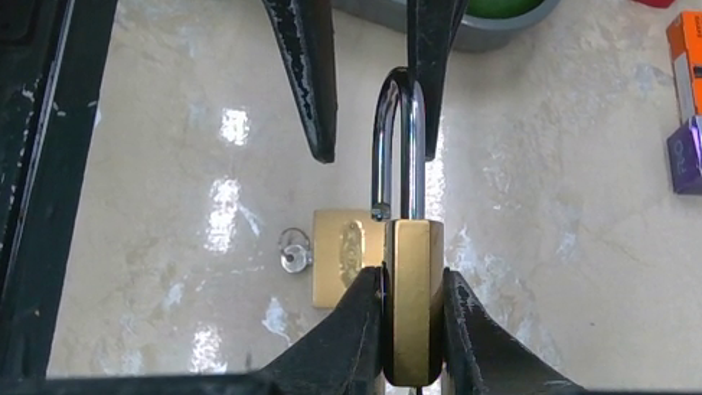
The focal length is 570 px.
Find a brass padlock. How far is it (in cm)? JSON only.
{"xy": [414, 240], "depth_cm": 11.0}
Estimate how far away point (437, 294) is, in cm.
11.3
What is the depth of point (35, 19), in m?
0.414
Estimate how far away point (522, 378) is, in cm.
7.8
